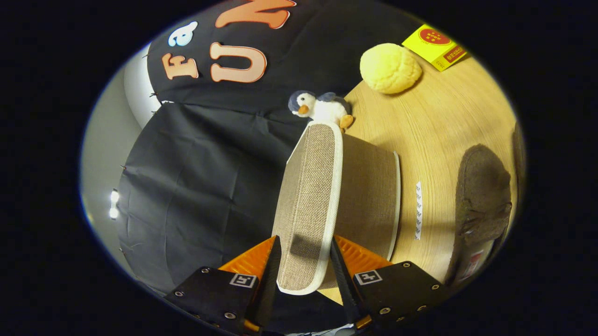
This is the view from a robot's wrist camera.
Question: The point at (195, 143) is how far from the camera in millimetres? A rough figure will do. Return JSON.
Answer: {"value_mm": 784}

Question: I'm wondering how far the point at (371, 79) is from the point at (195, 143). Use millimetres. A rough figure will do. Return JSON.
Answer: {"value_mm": 996}

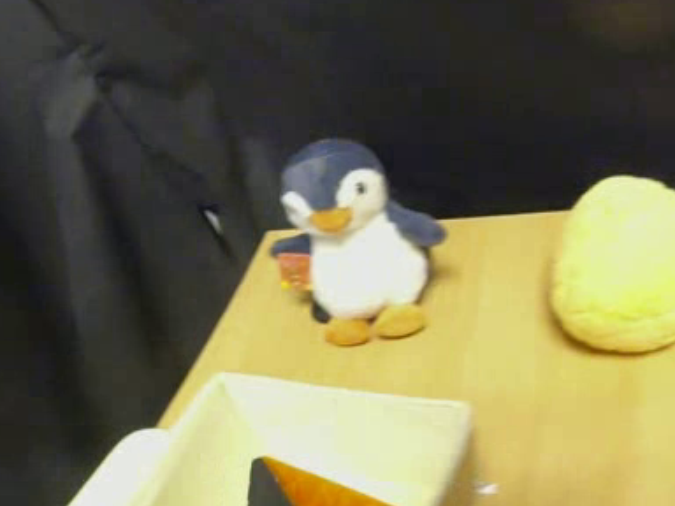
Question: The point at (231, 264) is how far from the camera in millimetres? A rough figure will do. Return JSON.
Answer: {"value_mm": 1089}

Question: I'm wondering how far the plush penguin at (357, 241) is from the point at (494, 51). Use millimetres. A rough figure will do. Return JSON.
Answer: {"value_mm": 316}

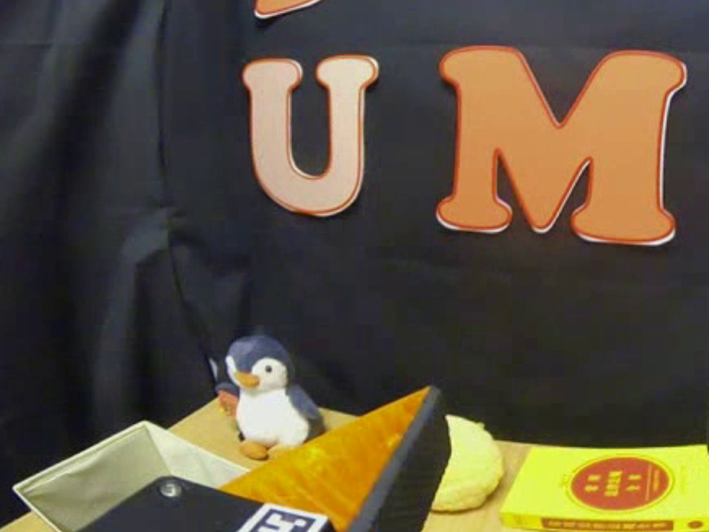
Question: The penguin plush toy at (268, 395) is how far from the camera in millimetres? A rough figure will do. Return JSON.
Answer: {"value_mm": 779}

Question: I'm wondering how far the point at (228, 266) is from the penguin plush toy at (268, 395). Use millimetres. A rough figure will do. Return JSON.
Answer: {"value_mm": 484}

